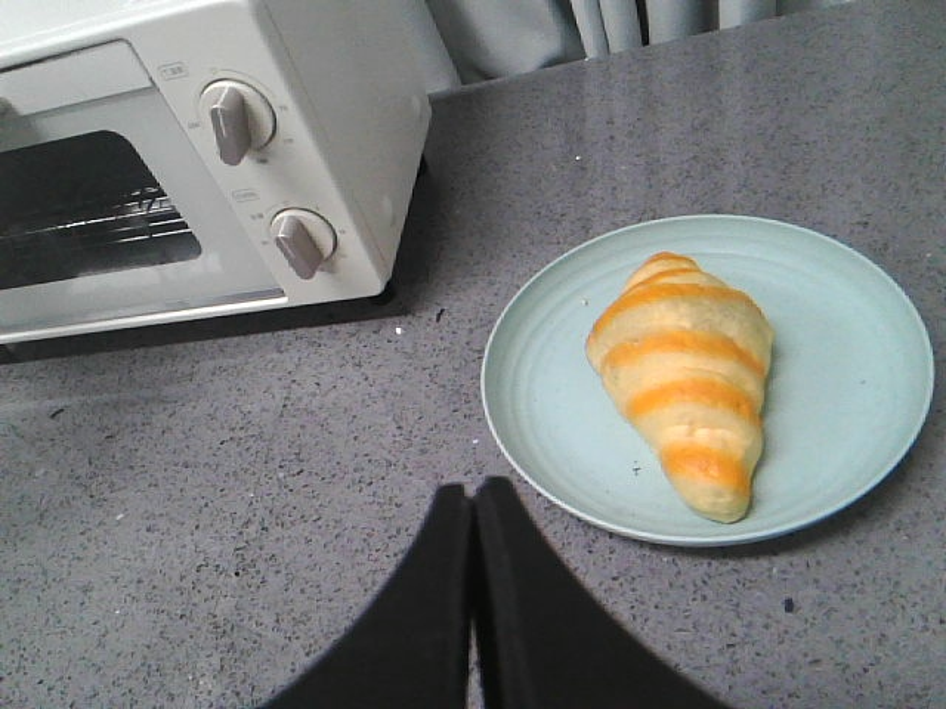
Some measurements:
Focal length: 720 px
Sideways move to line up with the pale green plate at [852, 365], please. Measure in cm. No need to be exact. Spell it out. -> Eighteen centimetres to the right.
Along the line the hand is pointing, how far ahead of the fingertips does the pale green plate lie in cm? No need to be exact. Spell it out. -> Twenty-one centimetres.
